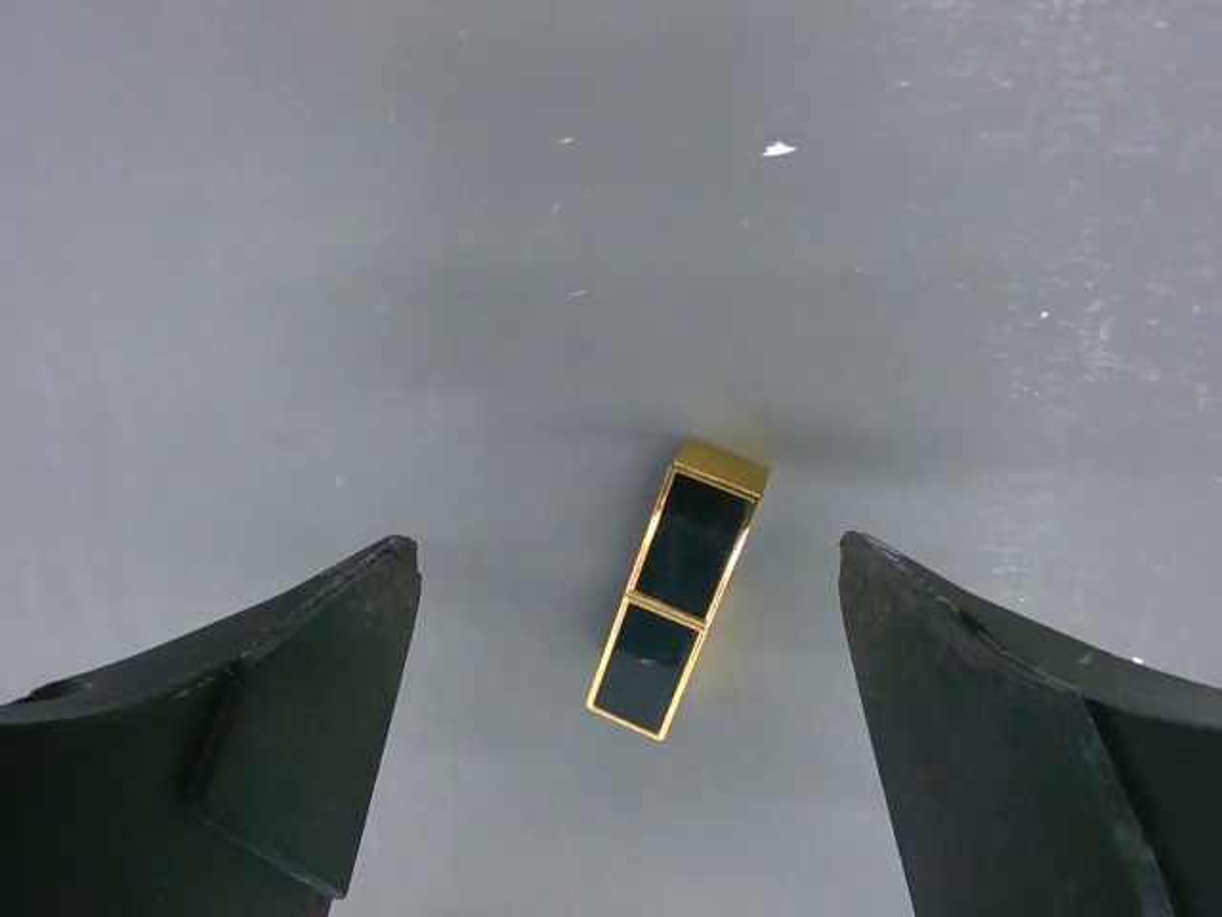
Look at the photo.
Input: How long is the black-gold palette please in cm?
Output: ~7.8 cm
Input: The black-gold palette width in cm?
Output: ~2.2 cm
